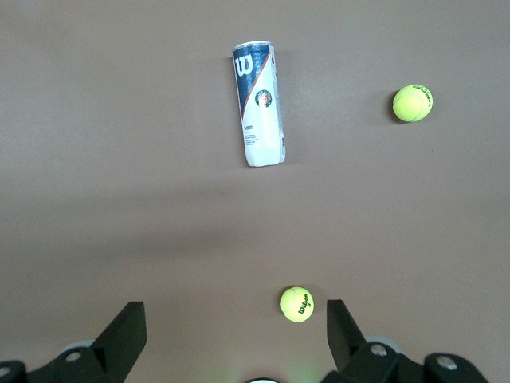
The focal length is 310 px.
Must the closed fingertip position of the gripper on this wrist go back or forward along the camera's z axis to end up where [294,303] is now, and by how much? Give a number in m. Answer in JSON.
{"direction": "forward", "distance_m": 0.448}

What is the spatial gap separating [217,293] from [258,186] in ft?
0.818

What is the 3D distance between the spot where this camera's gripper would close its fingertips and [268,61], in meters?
0.457

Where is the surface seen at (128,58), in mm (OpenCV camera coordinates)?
(-242, -253, 579)

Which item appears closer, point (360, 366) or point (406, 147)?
point (360, 366)

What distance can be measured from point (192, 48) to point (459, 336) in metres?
0.840

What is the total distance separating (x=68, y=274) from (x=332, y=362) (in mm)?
617

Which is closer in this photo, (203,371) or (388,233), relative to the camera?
(388,233)

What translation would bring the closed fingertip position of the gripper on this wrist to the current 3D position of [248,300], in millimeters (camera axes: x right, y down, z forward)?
(-8, 176, 506)

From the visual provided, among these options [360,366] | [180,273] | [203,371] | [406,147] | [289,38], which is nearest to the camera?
[360,366]

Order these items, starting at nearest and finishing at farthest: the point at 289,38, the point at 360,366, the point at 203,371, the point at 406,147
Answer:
the point at 360,366 < the point at 289,38 < the point at 406,147 < the point at 203,371

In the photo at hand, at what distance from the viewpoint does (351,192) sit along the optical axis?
2.066 feet

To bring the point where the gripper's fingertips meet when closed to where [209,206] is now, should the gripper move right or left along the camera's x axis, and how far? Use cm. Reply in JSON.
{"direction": "left", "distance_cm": 8.6}

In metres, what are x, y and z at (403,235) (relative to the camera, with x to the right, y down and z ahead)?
(0.308, 0.089, 0.648)

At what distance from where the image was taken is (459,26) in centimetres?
57.5

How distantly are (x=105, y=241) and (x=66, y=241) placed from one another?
0.082 meters

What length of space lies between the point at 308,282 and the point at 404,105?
40.0cm

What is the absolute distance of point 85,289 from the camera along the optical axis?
66.1 centimetres

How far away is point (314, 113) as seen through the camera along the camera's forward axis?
60.1 cm

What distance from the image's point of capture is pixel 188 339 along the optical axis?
68.5 cm

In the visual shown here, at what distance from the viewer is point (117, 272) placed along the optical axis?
0.655 meters

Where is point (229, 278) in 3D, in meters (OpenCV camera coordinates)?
(-0.059, 0.182, 0.660)

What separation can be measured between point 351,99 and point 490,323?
590mm

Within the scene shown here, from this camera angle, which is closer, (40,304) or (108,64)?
(108,64)

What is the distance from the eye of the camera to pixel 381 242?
65.0 cm

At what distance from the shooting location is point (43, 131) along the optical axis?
600 mm

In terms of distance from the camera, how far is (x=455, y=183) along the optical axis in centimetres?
62.9
